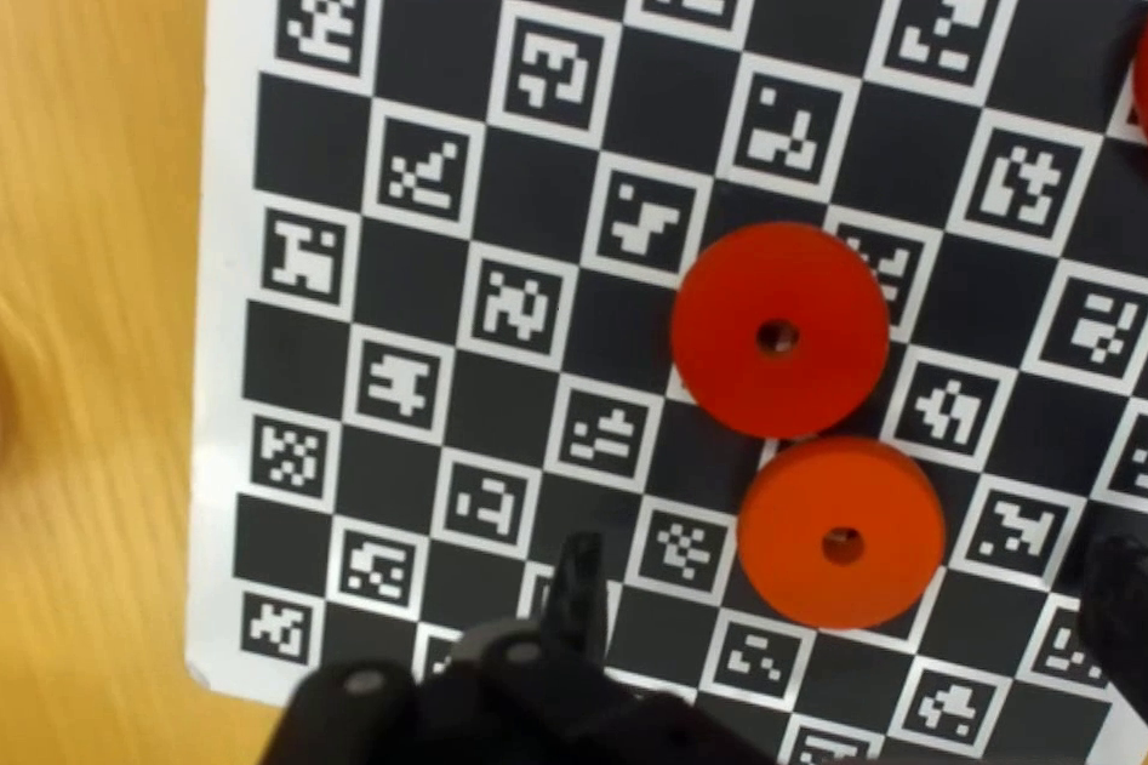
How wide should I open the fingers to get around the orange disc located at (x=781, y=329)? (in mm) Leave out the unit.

36

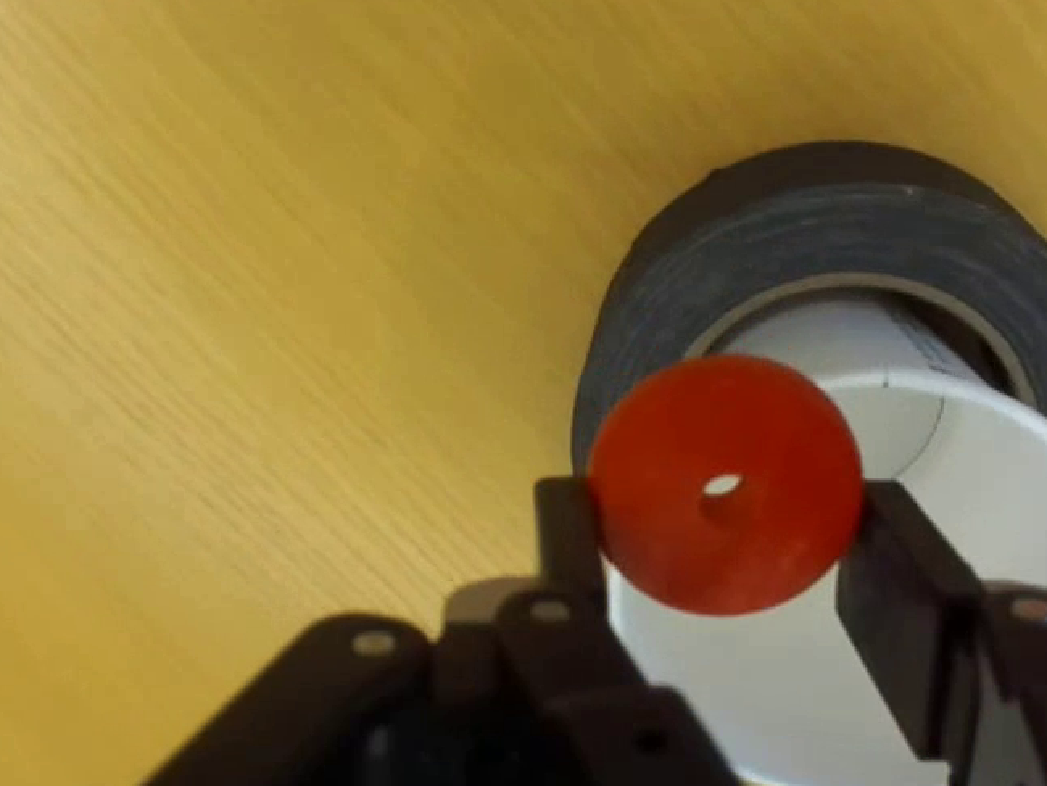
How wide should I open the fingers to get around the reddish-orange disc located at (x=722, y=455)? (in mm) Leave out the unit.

34

